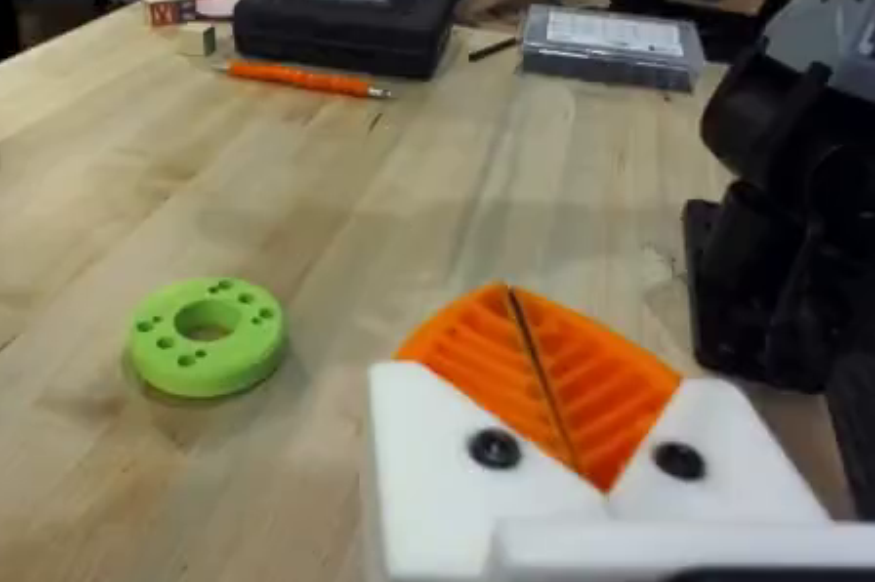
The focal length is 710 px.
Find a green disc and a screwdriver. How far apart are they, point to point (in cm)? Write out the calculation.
Green disc: pixel (208, 342), depth ≈ 38.8 cm
Screwdriver: pixel (247, 69), depth ≈ 75.6 cm
Gap in the image plane ≈ 25.4 cm
Depth gap = 75.6 - 38.8 = 36.8 cm
Straight-line distance = √(gap in the image plane² + depth gap²) = √(25.4² + 36.8²) = 44.7 cm
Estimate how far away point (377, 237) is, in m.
0.52
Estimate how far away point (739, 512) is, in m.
0.10
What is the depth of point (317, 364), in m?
0.41
